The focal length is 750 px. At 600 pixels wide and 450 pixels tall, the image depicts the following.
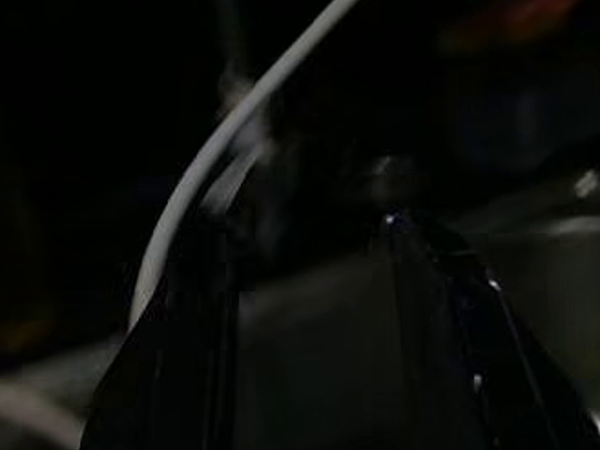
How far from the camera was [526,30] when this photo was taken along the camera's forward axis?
0.560 metres

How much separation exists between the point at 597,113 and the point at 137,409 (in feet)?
2.132

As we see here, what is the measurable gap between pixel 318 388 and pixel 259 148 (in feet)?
0.591

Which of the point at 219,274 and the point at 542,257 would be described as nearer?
the point at 219,274

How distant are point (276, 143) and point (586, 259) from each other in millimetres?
262

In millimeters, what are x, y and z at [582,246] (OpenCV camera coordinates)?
(216, 15, 583)

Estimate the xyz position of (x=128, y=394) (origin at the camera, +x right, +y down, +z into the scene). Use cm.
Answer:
(-1.7, 1.6, 7.3)

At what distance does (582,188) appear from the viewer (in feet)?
2.018

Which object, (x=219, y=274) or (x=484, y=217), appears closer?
(x=219, y=274)

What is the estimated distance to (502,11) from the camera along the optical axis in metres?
0.567

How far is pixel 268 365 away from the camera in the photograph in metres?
0.529

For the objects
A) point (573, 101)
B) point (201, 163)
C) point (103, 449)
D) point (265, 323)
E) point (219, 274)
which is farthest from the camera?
point (573, 101)

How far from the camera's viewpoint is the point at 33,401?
0.463 metres

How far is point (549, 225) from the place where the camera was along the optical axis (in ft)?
1.933

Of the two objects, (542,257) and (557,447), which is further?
(542,257)

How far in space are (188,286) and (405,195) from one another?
0.526 metres

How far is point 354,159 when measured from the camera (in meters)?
0.636

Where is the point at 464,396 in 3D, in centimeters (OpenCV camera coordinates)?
(1.6, 1.7, 7.7)

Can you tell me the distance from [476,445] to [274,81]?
1.204ft

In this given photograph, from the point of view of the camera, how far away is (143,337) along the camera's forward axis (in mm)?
80

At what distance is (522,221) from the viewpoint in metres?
0.593

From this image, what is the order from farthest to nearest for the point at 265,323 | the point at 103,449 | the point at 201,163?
the point at 265,323 → the point at 201,163 → the point at 103,449

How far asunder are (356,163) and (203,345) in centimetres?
56.3
